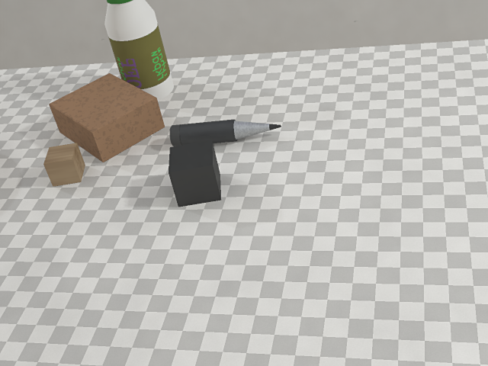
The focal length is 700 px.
How much length does the marker @ [216, 131] have? Approximately 0.089 metres.
Determine the physical width of the marker @ [216, 131]. Approximately 0.017 metres.
is the box @ [107, 116] thinner than 0.2 metres across Yes.
Is the breadth of the cube @ [194, 173] smaller than 0.08 metres? Yes.
How far would I have to move to get from the marker @ [216, 131] to the box @ [107, 116] in a straight line? Approximately 0.092 metres.
